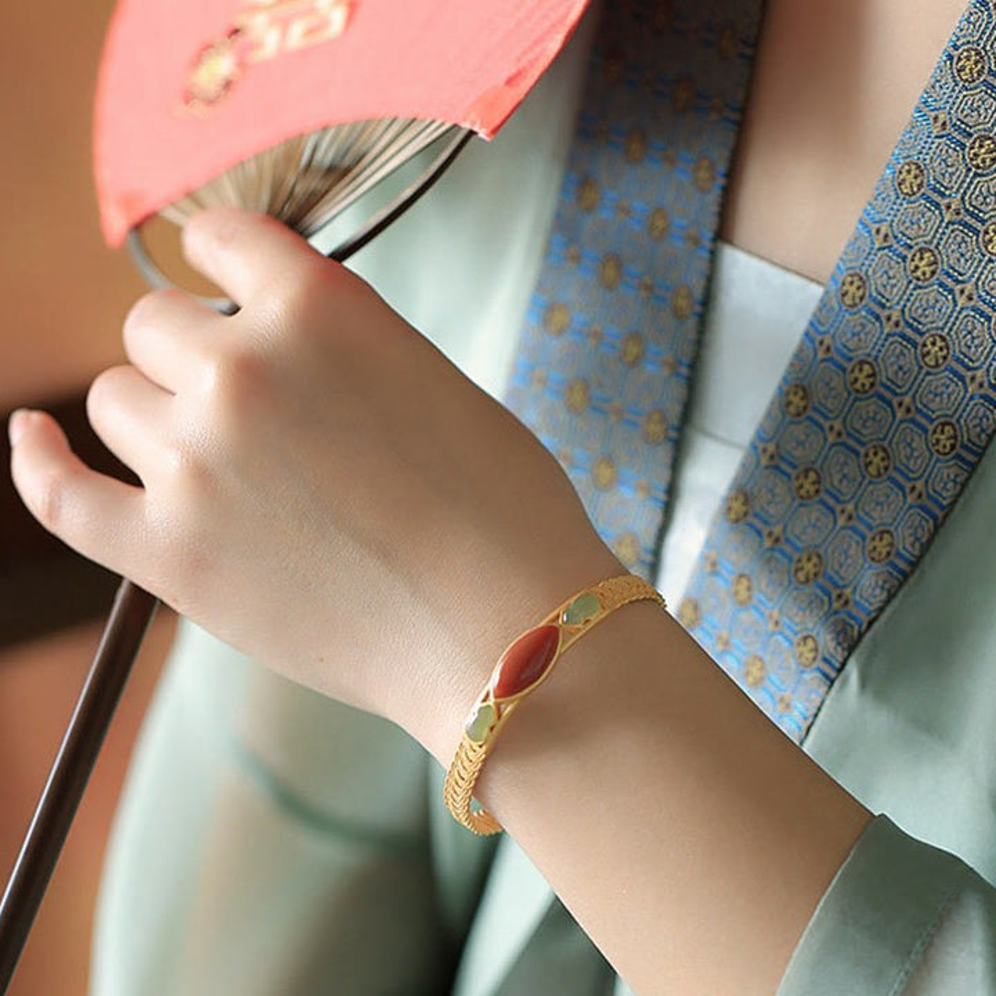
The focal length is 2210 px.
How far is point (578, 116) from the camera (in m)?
0.540
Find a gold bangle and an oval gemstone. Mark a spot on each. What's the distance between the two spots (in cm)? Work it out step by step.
Gold bangle: at (523, 682), depth ≈ 44.1 cm
Oval gemstone: at (526, 660), depth ≈ 44.1 cm
Offset across the image ≈ 0.4 cm
Depth offset = 44.1 − 44.1 = 0.0 cm
Straight-line distance = √(offset across the image² + depth offset²) = √(0.4² + 0.0²) = 0.4 cm
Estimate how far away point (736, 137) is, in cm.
51.7
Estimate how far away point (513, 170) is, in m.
0.550
